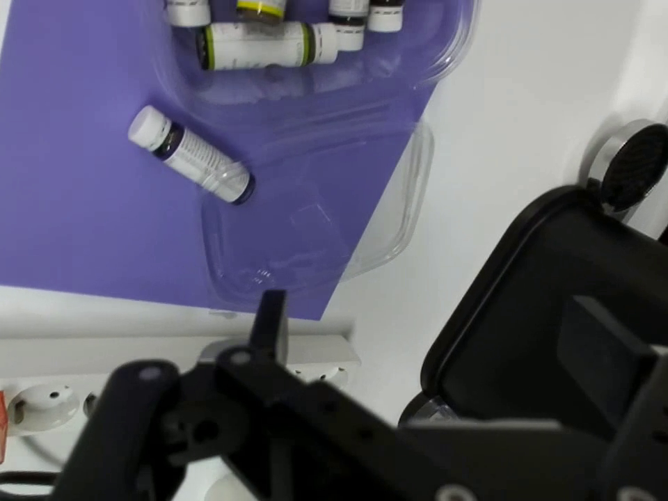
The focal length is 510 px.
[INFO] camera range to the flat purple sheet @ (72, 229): 31.1cm
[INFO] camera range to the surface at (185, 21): 26.3cm
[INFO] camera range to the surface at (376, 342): 51.0cm
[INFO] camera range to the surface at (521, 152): 47.0cm
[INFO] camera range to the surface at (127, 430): 9.1cm
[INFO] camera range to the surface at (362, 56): 34.6cm
